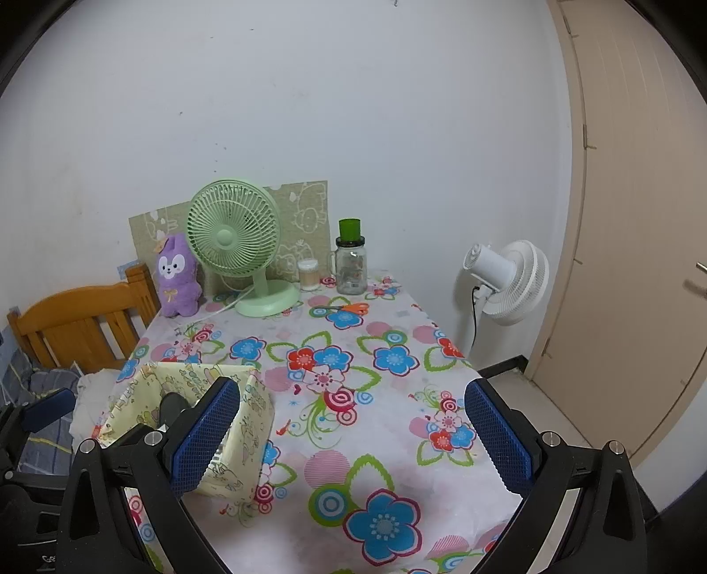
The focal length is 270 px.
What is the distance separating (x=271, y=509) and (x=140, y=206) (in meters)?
0.79

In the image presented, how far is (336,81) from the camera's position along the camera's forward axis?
0.55 meters

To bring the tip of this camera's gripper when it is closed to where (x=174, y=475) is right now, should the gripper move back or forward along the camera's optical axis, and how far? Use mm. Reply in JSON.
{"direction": "back", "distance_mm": 74}

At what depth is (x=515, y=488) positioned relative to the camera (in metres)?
0.06

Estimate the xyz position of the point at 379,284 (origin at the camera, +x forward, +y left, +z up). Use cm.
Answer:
(74.5, -7.7, 4.9)

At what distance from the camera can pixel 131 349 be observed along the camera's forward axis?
0.70 metres

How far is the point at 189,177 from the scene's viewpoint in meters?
0.58

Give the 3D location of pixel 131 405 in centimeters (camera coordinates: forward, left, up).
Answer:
(26.6, 30.6, -14.3)

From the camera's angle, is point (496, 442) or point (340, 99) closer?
point (496, 442)

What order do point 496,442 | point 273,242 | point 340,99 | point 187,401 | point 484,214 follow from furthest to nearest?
1. point 484,214
2. point 340,99
3. point 273,242
4. point 187,401
5. point 496,442

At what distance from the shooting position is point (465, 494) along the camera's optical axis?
9.53 inches

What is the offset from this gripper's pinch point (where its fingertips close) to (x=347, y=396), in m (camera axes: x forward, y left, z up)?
(0.275, 0.008, -0.109)

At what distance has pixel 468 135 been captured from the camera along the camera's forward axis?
69.2 centimetres

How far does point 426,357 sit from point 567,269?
1.00 m

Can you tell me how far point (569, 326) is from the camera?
0.97 metres

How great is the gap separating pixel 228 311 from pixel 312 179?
16.23 inches

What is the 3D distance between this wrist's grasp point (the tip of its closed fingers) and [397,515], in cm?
23.1

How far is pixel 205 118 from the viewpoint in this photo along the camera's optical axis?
0.51 metres

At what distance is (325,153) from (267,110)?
20.2 cm

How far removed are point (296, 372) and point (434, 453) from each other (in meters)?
0.26

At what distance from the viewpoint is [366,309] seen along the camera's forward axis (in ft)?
2.08

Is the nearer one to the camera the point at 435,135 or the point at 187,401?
the point at 187,401

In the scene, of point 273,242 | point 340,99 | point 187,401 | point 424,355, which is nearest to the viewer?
point 187,401

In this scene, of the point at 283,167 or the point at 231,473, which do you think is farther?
the point at 283,167

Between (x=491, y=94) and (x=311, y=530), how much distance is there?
1161mm

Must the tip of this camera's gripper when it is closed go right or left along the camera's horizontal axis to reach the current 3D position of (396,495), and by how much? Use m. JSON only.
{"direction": "right", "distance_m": 0.051}

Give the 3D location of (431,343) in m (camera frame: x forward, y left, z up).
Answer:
(0.509, -0.156, -0.079)
